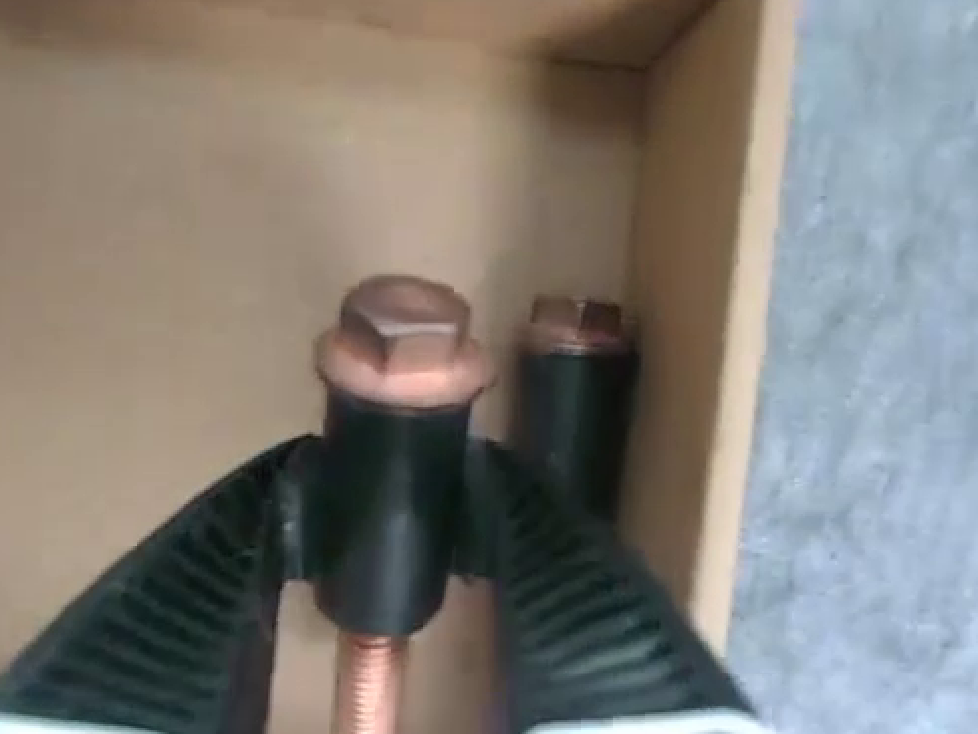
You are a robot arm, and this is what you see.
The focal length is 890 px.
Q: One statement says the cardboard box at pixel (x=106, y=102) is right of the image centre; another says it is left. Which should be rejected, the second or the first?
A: the first
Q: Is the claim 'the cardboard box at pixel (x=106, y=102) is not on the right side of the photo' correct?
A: yes
